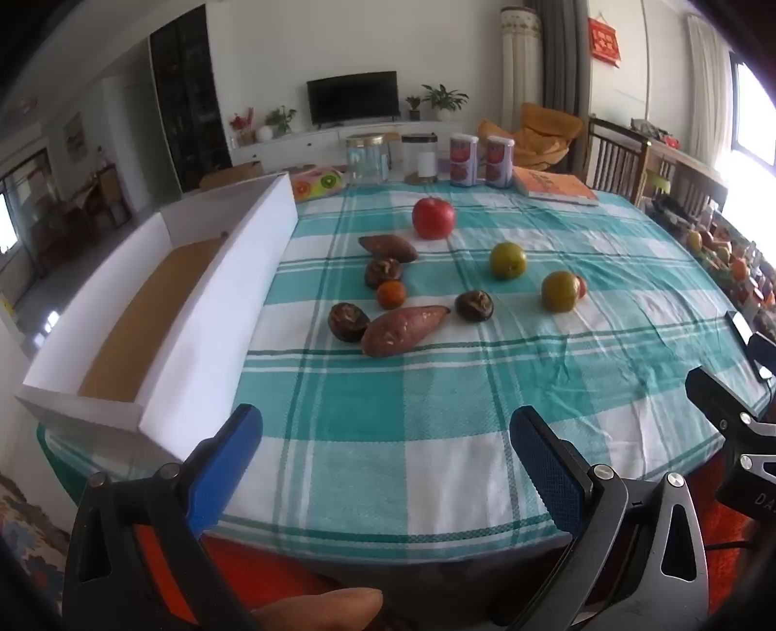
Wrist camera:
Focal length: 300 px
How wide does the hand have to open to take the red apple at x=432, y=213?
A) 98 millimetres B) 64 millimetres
B)
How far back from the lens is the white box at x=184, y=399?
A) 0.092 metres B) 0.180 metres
B)
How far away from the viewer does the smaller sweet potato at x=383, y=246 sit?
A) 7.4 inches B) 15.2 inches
B)
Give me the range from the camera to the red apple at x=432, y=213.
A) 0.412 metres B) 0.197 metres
A)
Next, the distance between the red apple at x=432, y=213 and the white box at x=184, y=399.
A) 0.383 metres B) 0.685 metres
A)
